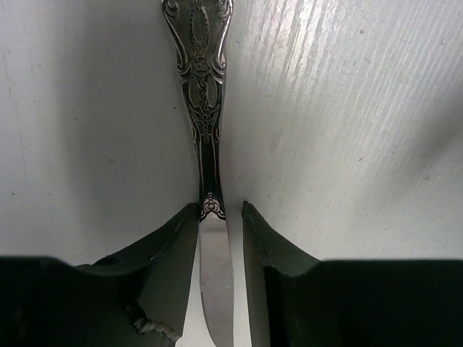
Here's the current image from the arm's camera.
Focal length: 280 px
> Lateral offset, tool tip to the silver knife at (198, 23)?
left 0.6 centimeters
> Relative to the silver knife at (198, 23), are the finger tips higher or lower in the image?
lower
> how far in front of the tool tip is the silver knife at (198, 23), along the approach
around 3.0 centimeters
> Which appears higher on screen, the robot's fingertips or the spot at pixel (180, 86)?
the spot at pixel (180, 86)
